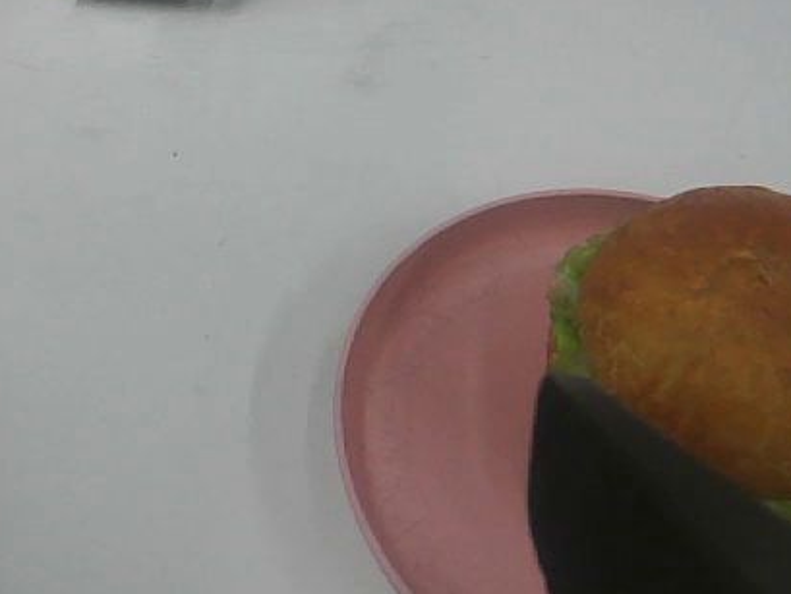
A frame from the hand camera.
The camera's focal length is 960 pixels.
How much space is there between your fingertips and the round pink plate at (455, 401)?
=> 27.0 cm
Report fingertip-to-burger at (733, 335) range.
=> 19.4 cm
